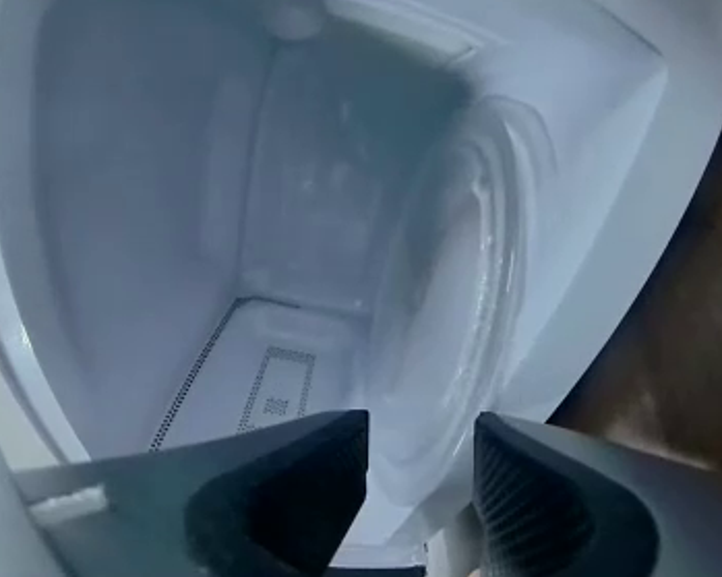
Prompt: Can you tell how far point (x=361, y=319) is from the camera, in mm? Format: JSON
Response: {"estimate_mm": 410}

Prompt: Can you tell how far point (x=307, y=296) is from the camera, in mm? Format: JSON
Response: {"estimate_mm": 406}

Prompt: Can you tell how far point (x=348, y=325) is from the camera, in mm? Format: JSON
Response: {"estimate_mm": 403}

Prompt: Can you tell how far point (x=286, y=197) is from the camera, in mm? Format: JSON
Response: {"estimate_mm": 341}

